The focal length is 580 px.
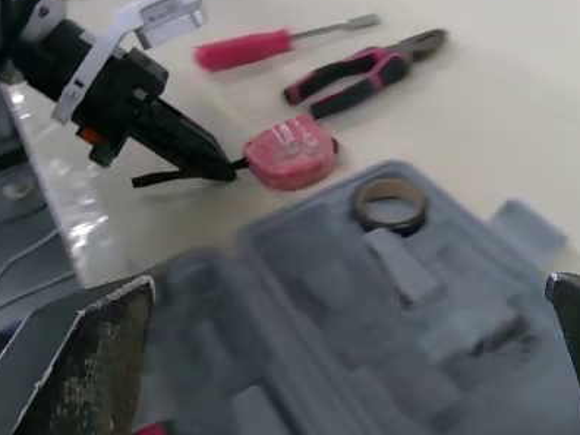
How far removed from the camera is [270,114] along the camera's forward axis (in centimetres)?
46.6

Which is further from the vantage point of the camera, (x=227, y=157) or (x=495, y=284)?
(x=227, y=157)

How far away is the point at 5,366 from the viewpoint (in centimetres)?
6.3

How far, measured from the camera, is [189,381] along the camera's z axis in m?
0.273

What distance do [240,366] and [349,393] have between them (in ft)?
0.188

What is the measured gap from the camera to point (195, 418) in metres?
0.257

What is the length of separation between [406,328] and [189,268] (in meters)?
0.121

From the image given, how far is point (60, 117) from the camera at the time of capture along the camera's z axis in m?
0.343

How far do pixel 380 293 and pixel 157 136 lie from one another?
0.573 ft

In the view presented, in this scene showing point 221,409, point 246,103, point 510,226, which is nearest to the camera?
point 221,409

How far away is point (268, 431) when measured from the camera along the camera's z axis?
0.245 m

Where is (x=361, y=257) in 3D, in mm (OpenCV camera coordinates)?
(39, 22, 320)

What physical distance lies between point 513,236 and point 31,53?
11.63 inches

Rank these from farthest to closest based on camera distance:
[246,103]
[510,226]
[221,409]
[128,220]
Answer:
[246,103] > [128,220] > [510,226] > [221,409]

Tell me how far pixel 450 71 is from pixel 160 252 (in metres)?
0.287

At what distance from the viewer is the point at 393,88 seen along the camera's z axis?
472mm

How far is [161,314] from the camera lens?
1.014 ft

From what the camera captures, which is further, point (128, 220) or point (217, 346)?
point (128, 220)

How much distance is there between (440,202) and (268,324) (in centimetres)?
13.0

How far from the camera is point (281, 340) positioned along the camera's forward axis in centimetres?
27.7

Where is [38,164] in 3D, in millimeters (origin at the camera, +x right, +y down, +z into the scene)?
(-199, -41, 458)

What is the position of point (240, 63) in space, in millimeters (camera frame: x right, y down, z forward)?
(-43, -134, 514)

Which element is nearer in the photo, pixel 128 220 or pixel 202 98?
pixel 128 220
